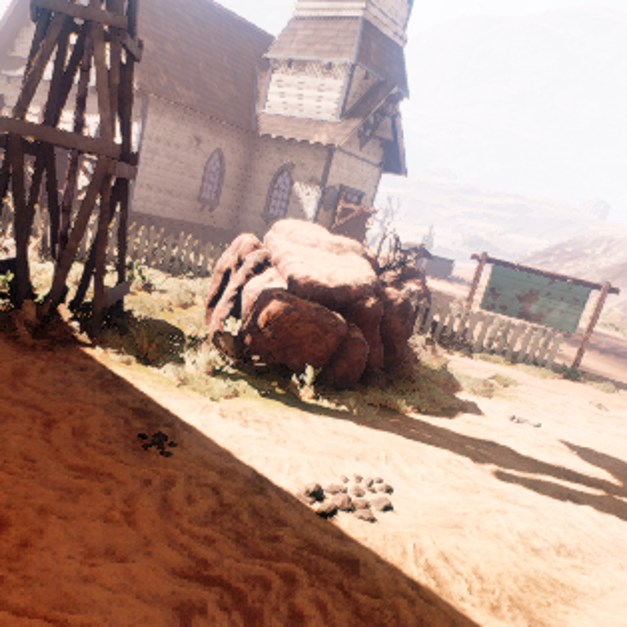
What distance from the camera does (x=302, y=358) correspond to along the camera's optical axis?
8476mm

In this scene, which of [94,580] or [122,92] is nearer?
[94,580]

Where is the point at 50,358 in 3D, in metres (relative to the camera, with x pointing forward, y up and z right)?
(7.02, -0.53, -2.99)

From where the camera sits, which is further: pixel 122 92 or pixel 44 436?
pixel 122 92

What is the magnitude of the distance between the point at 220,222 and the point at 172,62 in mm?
6212

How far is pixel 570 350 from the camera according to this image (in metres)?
22.8

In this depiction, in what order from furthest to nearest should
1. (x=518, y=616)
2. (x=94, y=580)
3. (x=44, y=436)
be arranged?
(x=44, y=436) → (x=518, y=616) → (x=94, y=580)

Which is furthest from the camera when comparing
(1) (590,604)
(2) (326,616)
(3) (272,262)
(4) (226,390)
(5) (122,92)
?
(3) (272,262)

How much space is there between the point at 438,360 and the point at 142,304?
20.2ft

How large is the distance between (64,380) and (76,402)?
576 millimetres

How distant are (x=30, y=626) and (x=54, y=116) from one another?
7872 millimetres

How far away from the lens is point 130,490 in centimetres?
439

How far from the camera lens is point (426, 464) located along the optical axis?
6.74 m

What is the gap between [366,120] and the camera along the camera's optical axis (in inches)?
1089

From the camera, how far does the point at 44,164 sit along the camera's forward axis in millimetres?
9165

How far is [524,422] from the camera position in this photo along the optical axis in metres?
9.88

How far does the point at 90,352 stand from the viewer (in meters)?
7.68

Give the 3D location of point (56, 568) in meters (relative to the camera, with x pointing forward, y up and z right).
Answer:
(3.25, -1.41, -1.42)

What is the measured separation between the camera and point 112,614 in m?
2.99

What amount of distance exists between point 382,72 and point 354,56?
207cm

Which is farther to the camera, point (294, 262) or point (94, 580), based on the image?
point (294, 262)

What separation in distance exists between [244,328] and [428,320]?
8.30 metres

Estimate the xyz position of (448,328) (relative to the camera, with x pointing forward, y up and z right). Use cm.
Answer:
(1613, -49, 323)
